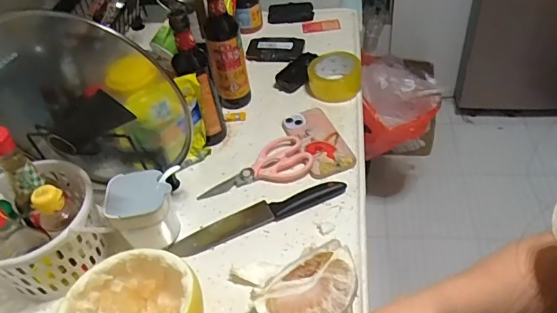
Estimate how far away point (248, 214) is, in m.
0.71
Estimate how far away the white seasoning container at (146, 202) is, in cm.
68.5
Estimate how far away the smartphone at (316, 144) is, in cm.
81.9
